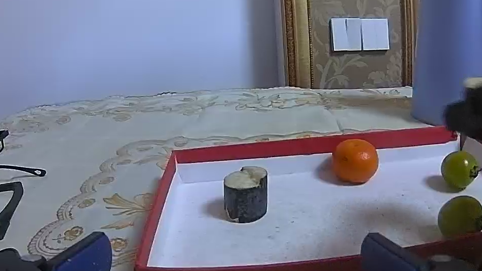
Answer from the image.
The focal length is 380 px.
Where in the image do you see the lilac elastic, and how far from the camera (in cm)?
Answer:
I'd need a view that shows the lilac elastic, and this one doesn't.
